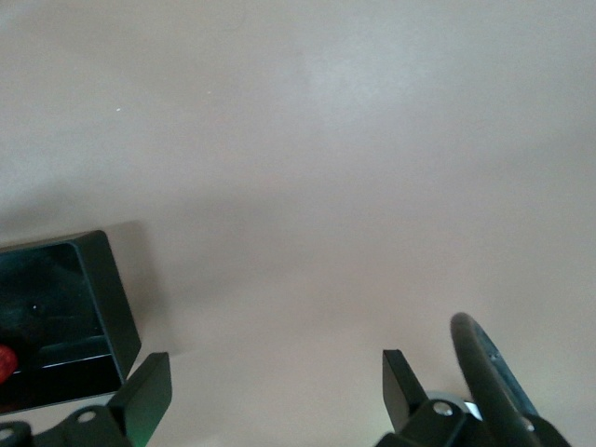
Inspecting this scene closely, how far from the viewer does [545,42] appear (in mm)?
537

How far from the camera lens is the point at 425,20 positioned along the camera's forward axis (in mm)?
522

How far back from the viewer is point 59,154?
0.544 meters

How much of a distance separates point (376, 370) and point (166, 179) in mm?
496

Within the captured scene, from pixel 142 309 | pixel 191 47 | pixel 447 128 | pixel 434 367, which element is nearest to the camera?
pixel 191 47

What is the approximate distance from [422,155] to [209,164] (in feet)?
1.096

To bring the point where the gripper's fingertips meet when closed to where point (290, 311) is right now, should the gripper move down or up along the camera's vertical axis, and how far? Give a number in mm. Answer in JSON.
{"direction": "down", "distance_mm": 90}

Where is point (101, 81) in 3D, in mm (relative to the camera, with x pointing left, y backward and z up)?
(292, -523, 210)

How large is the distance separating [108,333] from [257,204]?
0.931ft

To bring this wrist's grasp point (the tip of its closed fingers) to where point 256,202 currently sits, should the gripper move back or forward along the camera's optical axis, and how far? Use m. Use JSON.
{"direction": "forward", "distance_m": 0.413}

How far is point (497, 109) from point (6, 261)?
0.796 m

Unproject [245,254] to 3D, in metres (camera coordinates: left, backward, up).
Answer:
(0.091, -0.596, -0.049)

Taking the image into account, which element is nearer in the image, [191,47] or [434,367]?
[191,47]

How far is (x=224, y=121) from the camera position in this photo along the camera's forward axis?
1.786 feet

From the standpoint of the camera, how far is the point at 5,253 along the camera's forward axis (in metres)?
0.513

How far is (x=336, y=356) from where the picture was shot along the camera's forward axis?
0.649 m

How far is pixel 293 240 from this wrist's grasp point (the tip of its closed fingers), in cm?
43.2

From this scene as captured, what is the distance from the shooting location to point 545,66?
1.790ft

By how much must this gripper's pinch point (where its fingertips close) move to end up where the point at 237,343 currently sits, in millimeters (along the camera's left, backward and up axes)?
(101, -471, -149)

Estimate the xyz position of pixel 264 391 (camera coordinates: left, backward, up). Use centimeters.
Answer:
(6.7, -66.1, -30.7)

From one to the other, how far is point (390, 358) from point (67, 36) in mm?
608

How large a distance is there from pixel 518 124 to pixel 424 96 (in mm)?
161

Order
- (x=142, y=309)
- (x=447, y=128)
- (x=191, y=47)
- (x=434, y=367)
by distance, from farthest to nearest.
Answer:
(x=434, y=367) > (x=142, y=309) > (x=447, y=128) > (x=191, y=47)

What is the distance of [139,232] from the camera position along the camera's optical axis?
0.578m

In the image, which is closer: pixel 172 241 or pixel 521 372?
pixel 172 241

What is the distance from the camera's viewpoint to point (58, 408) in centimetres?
62.9

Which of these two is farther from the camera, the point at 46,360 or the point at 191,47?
the point at 46,360
